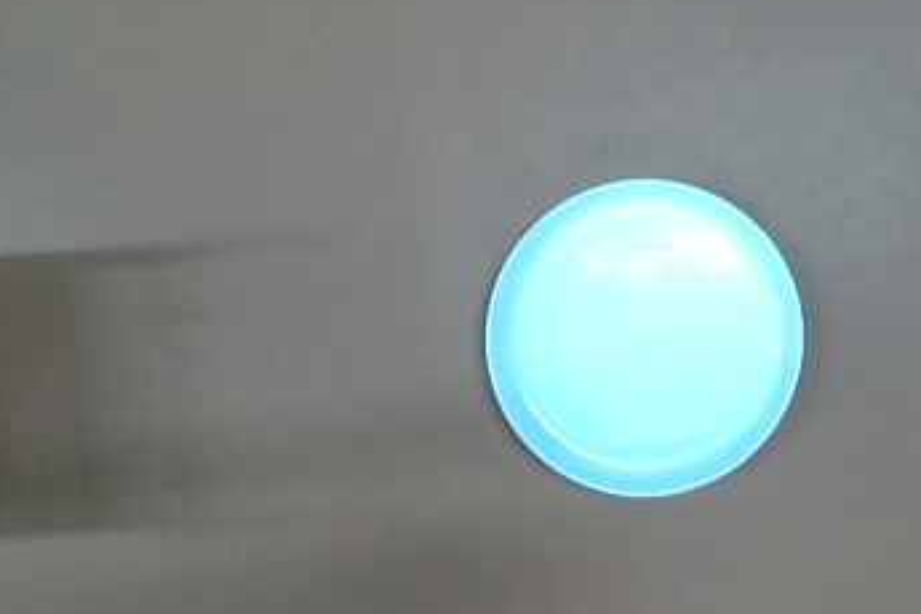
Is the pale blue plate small enough across to fit a 20 in opening? Return JSON.

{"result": true}

